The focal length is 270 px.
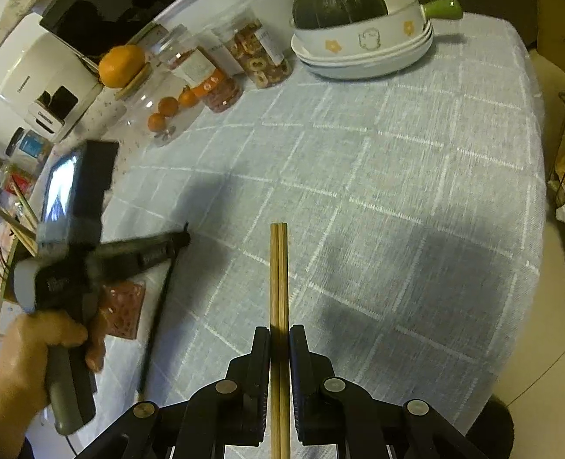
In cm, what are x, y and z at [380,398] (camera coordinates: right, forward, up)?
(6.1, 13.2, -10.0)

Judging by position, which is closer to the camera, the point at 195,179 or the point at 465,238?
the point at 465,238

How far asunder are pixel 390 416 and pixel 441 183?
6.49 inches

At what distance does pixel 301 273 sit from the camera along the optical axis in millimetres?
196

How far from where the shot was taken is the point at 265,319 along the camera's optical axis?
7.62 inches

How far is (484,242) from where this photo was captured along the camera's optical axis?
0.139m

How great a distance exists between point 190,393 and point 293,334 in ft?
0.518

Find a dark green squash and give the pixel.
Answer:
(338,9)

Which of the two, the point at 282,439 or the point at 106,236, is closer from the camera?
the point at 282,439

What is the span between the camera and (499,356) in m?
0.107

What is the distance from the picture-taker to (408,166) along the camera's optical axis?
189 mm

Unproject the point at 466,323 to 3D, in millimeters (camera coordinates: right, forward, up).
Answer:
(111, 126, -52)

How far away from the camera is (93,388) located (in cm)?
13.8

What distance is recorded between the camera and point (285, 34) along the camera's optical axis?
317 mm

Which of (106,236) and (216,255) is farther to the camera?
(106,236)

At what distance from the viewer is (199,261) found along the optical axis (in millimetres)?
254

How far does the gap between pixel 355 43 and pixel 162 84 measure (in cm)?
30.5

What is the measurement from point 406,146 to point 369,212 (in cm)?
6.8

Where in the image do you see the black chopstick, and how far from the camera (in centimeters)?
(157, 312), 25.6 centimeters
